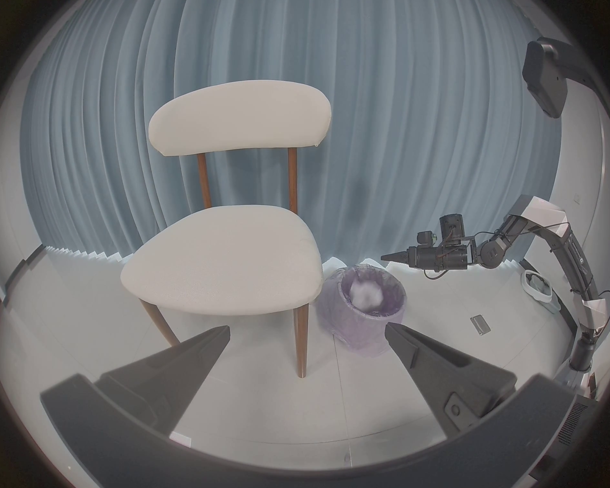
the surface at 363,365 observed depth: 496 millimeters
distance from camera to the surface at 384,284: 537 millimeters
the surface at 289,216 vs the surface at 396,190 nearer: the surface at 289,216
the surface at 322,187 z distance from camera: 640 millimeters
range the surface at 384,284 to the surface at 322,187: 429 millimeters
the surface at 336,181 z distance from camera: 669 millimeters
